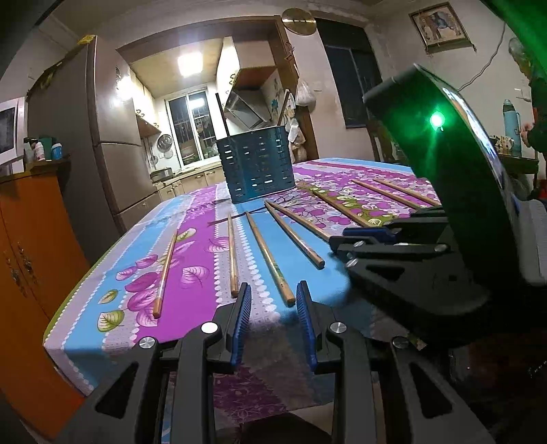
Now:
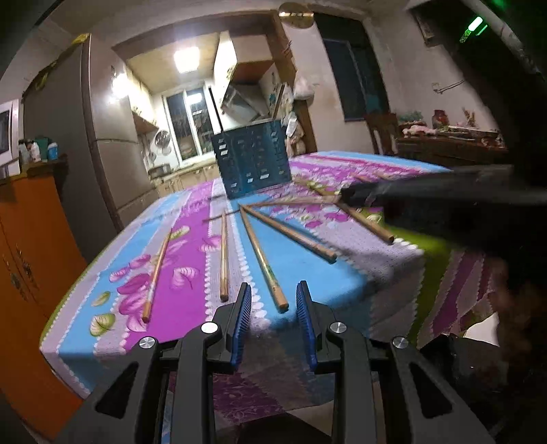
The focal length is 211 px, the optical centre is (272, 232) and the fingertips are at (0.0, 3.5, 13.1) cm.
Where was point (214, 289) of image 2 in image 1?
[224, 286]
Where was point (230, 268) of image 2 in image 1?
[239, 267]
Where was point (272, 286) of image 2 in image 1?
[280, 283]
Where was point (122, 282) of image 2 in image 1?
[129, 281]
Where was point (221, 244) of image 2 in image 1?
[228, 244]
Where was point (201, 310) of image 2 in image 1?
[213, 306]
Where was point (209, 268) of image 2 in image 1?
[218, 267]
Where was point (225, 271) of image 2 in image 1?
[235, 270]
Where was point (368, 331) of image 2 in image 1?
[368, 329]
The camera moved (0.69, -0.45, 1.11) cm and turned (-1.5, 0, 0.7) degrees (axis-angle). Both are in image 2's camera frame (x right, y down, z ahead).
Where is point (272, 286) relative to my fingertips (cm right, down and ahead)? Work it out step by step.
Match in image 1: (280, 283)
Lens distortion: too large to triangulate
Depth by eye ~ 14.9 cm
Right of the camera = (x - centre x) * depth / focal length = (272 - 272) * 14.9 / 211 = 0.0 cm
Down from the camera = (y - centre y) * depth / focal length = (286 - 232) * 14.9 / 211 = 3.8 cm
Offset = (right, down, depth) - fingertips = (0.0, 3.8, 14.9) - (0.0, 3.5, 13.1) = (0.0, 0.3, 1.8) cm
Between the fingers? no
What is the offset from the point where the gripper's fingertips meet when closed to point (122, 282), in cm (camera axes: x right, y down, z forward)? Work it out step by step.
Match in image 1: (129, 281)
Lens distortion: too large to triangulate
Depth by eye ~ 21.1 cm
Right of the camera ~ -18.9 cm
Down from the camera ~ 6.3 cm
Offset = (right, down, depth) - fingertips = (-18.9, 6.3, 21.1) - (0.0, 3.5, 13.1) = (-18.9, 2.8, 8.0) cm
Between the fingers? no
